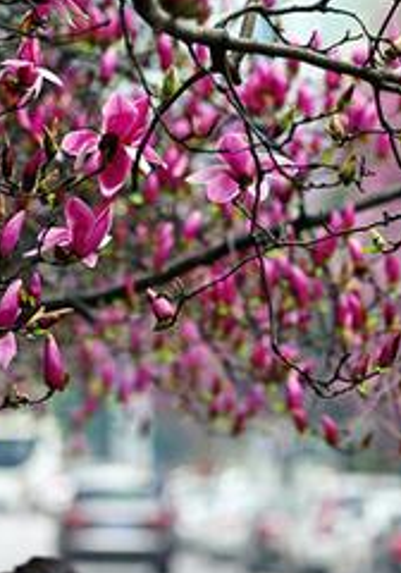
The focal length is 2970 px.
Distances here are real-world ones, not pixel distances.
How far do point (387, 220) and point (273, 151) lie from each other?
1.18ft

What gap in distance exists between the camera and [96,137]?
5.40m

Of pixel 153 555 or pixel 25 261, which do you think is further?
pixel 153 555

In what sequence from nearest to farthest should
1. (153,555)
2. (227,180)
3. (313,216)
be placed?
(227,180) < (313,216) < (153,555)

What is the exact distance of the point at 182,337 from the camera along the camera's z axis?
9.72 meters

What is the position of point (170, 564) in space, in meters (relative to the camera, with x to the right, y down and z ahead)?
(-0.48, 4.43, 47.67)

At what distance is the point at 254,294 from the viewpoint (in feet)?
31.5

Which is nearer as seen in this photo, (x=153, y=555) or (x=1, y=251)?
(x=1, y=251)

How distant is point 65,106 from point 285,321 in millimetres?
964

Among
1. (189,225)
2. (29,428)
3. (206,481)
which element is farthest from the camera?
(206,481)

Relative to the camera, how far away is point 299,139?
383 inches

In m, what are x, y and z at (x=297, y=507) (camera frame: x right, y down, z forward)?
(1.62, 3.70, 50.06)

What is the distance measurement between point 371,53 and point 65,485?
59425mm

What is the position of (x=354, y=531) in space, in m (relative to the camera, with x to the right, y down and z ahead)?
(2.26, 3.59, 43.89)

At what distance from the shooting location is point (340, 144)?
20.0ft

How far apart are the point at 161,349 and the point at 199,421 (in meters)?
1.07

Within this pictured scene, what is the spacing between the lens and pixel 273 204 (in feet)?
27.3

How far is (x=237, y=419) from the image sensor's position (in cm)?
1006

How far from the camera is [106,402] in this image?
12724mm

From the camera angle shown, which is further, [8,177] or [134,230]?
[134,230]

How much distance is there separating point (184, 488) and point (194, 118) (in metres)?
69.3

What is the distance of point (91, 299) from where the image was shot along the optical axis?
7388 millimetres

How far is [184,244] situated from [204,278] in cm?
83
